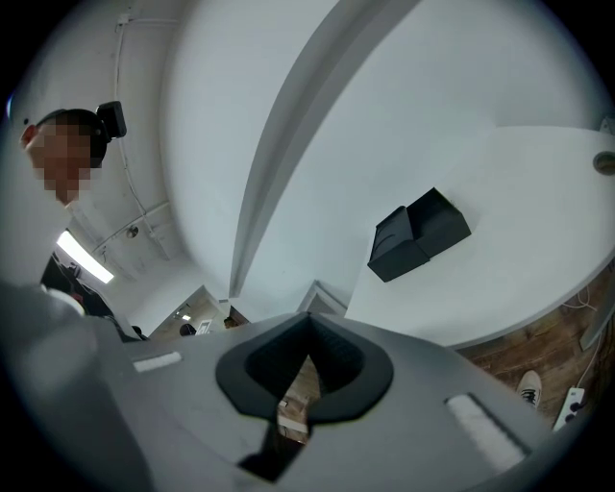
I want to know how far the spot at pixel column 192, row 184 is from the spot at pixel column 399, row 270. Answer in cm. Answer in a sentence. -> The distance is about 157.3 centimetres.
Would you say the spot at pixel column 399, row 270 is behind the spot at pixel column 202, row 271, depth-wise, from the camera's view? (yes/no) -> no
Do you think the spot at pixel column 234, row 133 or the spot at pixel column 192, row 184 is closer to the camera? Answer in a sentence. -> The spot at pixel column 234, row 133 sits closer.
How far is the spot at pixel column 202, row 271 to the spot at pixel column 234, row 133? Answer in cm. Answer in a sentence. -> That's roughly 357.7 centimetres.
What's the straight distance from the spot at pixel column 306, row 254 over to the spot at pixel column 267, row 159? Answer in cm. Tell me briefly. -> Close to 65.0 centimetres.
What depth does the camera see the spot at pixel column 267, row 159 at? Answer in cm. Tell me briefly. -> Maybe 67.4 centimetres.
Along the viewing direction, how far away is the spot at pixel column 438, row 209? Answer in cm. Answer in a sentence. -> Its depth is about 35.3 centimetres.
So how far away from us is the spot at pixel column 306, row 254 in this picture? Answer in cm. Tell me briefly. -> Roughly 102.9 centimetres.
